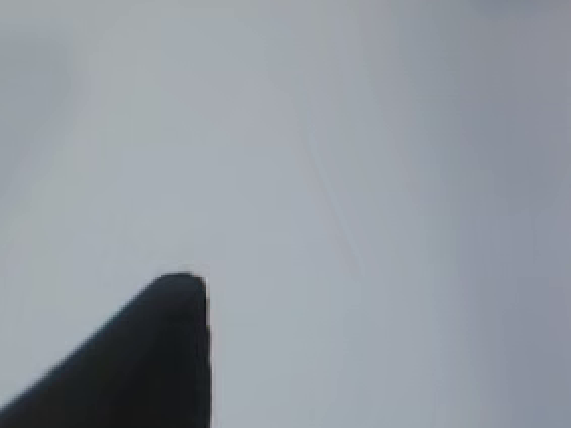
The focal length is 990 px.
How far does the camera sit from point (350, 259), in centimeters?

34.8 cm

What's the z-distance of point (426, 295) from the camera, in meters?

0.348 m

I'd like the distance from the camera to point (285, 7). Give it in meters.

0.348 m

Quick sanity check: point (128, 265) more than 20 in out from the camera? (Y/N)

N

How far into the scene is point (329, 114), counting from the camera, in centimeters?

34.8 cm

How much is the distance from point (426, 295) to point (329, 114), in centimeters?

7.2 cm

